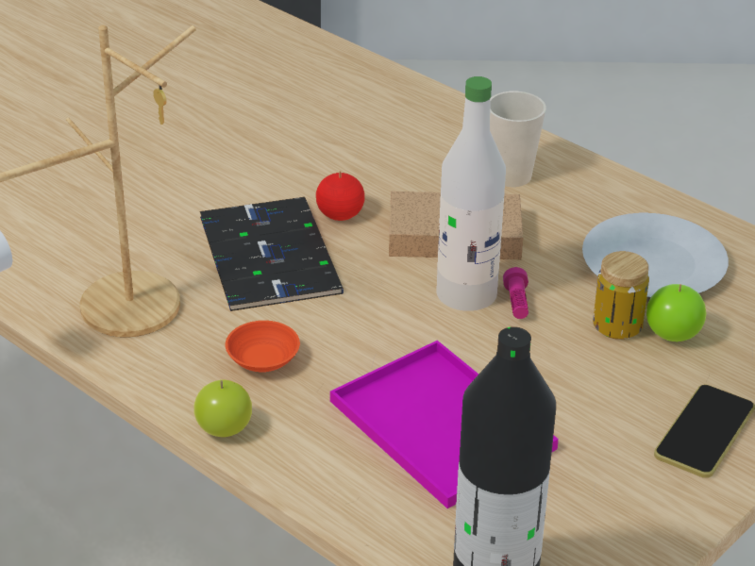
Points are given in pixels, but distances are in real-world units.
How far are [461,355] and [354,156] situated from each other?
17.92 inches

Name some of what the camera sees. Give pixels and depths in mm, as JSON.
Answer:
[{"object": "phone", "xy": [704, 431], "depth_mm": 1843}, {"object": "bottle", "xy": [504, 459], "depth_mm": 1524}]

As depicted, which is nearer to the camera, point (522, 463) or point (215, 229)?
point (522, 463)

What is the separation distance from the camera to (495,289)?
203.4 centimetres

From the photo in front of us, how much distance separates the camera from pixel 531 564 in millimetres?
1627

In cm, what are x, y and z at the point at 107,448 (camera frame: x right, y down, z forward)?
(-52.3, 32.1, 317.9)

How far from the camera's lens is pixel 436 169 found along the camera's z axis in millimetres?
2279

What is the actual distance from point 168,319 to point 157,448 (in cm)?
123.5

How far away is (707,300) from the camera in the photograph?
80.67 inches

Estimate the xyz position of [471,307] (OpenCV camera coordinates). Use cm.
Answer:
(11.6, 3.0, 202.2)

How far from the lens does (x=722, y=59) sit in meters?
4.406

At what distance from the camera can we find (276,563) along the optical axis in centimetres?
294.5

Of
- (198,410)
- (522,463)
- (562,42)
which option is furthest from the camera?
(562,42)

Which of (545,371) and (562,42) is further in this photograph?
(562,42)

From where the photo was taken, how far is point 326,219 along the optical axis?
7.150ft

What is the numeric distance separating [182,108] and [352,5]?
1.983 meters

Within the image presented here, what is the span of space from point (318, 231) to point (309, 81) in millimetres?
403

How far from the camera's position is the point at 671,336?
1956 mm
